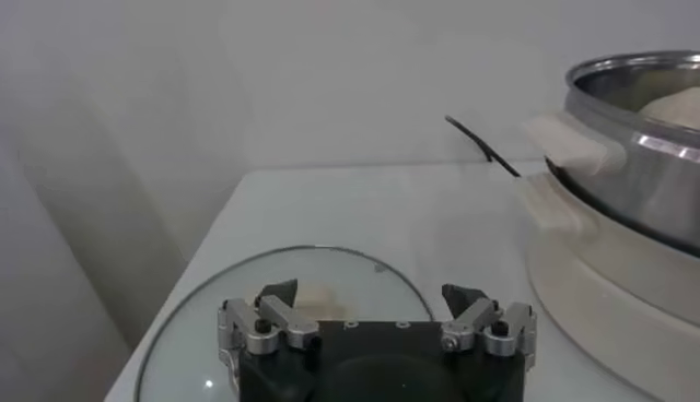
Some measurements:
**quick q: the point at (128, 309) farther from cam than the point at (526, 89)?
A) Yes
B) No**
A) Yes

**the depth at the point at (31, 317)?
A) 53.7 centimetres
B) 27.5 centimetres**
A) 53.7 centimetres

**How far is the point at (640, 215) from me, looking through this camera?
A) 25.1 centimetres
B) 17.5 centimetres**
A) 25.1 centimetres

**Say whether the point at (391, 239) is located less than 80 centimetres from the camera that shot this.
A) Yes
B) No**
A) Yes

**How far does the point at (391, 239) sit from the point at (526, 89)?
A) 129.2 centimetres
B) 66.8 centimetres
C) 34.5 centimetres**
C) 34.5 centimetres

